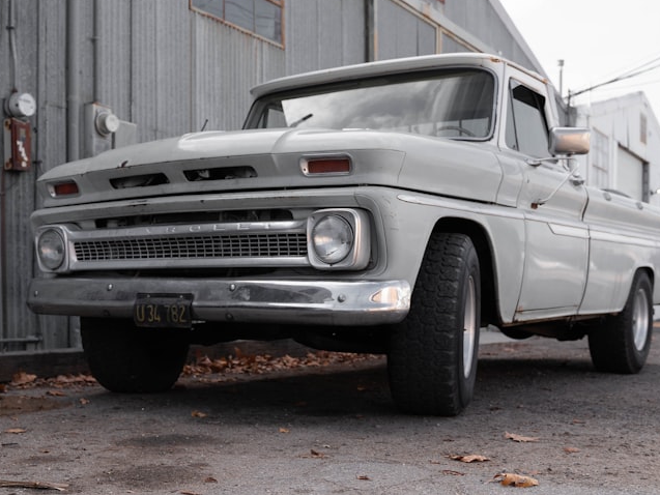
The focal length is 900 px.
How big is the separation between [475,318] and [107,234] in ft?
6.56

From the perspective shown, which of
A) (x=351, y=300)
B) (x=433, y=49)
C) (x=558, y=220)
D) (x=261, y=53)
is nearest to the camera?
(x=351, y=300)

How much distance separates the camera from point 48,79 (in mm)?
7847

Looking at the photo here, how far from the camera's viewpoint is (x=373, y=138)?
13.4ft

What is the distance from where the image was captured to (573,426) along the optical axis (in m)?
4.63

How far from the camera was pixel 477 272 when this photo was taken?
4728mm

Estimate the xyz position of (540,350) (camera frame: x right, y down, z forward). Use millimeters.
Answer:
(2474, 1213, 10691)

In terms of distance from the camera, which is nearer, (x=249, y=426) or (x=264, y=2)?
(x=249, y=426)

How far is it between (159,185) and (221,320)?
82 cm

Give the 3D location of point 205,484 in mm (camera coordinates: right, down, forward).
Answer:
(-427, 812, 3098)

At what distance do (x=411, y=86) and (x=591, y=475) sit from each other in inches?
113

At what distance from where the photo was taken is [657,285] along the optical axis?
812cm

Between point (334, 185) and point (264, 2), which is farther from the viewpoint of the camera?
point (264, 2)

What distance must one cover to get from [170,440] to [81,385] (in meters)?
2.50

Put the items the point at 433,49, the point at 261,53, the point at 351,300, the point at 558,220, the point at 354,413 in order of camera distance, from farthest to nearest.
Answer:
the point at 433,49 → the point at 261,53 → the point at 558,220 → the point at 354,413 → the point at 351,300

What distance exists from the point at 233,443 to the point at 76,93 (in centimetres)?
506

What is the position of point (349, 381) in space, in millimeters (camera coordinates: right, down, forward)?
(141, 967, 6521)

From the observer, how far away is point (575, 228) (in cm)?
609

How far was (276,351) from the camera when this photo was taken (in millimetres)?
8333

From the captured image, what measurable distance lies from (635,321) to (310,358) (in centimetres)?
295

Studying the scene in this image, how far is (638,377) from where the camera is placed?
733 centimetres

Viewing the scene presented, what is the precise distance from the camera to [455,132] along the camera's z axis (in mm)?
5262

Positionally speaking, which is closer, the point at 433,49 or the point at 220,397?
the point at 220,397
